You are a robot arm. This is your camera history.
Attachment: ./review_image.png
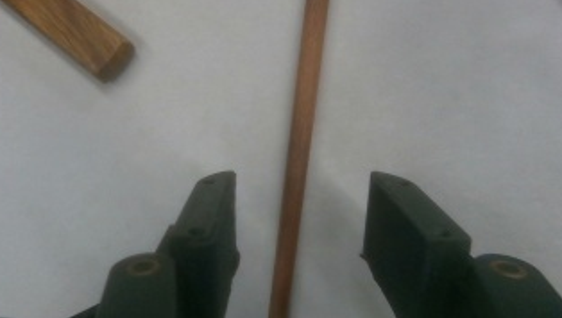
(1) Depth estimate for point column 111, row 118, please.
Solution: 5.1 inches
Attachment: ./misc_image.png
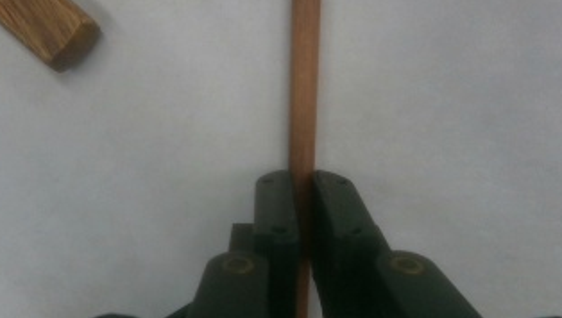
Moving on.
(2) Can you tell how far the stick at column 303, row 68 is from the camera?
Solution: 4.1 inches
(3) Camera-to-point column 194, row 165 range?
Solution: 4.2 inches
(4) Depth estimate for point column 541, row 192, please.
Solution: 4.4 inches
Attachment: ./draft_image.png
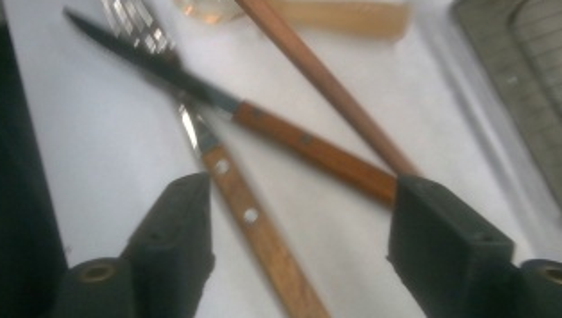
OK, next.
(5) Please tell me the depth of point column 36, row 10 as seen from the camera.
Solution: 8.1 inches
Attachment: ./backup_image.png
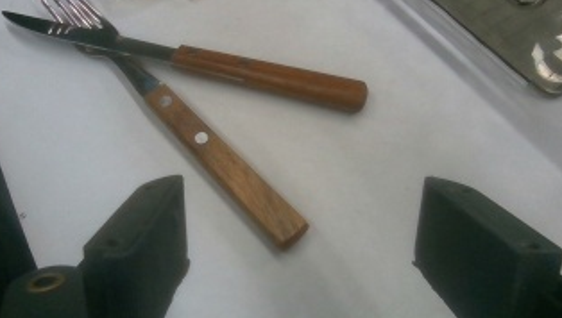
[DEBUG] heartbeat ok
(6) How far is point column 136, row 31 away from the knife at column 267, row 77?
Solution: 3.4 inches
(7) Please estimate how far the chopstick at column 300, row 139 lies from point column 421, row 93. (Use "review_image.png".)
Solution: 1.7 inches
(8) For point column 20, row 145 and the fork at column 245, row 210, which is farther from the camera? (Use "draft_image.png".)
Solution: point column 20, row 145
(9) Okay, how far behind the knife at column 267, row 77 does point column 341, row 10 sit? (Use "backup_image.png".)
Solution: 1.4 inches
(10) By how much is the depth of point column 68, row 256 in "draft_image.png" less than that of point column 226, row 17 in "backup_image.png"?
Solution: 1.9 inches
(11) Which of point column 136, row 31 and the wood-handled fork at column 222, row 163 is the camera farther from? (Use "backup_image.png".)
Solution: point column 136, row 31
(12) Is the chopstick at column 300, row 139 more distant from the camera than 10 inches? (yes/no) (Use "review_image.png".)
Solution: no
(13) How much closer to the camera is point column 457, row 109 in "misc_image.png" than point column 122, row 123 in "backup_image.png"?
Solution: 3.2 inches
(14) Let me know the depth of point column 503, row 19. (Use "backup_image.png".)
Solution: 7.6 inches
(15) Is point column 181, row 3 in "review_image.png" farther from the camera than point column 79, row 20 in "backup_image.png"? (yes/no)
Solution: no
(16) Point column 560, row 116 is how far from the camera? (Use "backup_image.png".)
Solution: 7.7 inches
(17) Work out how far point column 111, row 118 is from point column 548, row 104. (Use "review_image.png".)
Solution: 5.7 inches
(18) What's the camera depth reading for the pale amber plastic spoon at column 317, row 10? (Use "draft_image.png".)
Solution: 8.4 inches
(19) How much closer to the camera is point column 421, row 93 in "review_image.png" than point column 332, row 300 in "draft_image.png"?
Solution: 2.1 inches
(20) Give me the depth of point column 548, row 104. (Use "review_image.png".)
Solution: 5.1 inches
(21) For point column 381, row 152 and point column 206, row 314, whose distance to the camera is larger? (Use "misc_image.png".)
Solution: point column 381, row 152
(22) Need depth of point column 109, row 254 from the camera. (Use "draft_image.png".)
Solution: 7.0 inches
